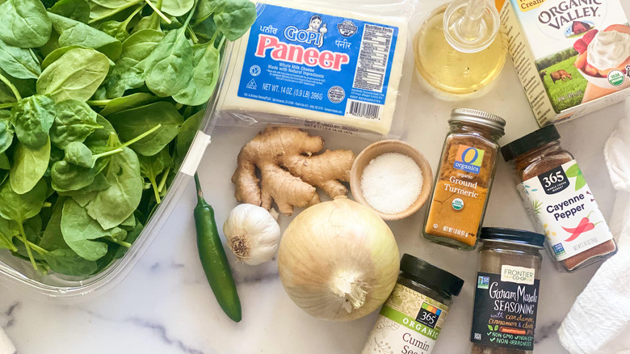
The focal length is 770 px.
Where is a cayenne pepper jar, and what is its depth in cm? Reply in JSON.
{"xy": [559, 200], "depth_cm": 57.1}
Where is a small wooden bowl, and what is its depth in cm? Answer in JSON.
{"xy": [385, 149], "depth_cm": 60.2}
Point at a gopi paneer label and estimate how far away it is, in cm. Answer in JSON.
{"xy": [318, 61], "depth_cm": 60.0}
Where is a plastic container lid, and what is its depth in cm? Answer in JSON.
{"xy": [431, 275], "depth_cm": 56.7}
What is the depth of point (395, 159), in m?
0.601
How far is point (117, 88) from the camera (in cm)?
53.0
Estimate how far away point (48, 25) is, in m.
0.517
